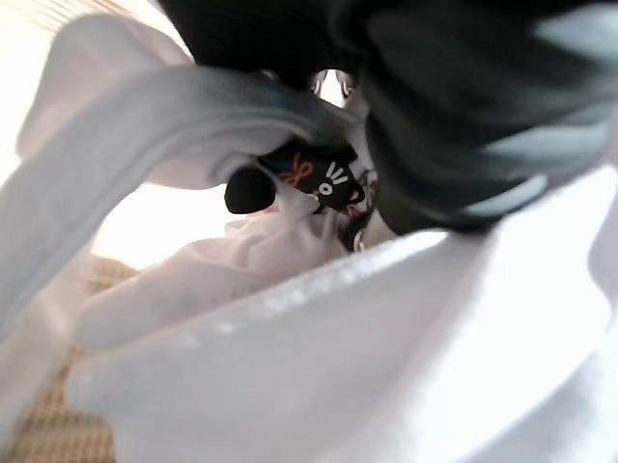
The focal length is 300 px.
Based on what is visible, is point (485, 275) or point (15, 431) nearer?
point (485, 275)

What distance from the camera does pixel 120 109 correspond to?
7.4cm

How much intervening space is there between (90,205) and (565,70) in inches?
4.03

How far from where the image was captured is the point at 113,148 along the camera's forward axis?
0.246ft

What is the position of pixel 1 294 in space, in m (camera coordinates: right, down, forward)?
(-0.078, 0.011, 0.074)

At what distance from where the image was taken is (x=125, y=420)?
0.249ft

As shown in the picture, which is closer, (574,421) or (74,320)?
(574,421)

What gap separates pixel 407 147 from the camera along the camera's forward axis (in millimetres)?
68

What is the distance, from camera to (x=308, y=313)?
77mm

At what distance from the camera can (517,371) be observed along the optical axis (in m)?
0.07

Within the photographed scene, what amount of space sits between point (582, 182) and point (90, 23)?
5.54 inches

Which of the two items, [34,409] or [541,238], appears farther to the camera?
[34,409]

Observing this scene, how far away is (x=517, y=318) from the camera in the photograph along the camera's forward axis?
0.233 ft

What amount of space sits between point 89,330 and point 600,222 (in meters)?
0.16

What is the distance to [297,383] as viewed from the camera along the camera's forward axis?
7.3 cm

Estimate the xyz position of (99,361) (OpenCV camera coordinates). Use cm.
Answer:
(-5.4, 2.8, 7.7)

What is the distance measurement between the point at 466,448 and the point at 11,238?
0.370ft

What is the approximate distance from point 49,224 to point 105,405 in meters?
0.05

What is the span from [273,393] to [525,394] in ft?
0.19

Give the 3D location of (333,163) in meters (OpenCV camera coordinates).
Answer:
(0.006, -0.027, 0.095)

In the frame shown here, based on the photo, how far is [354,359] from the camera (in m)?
0.07
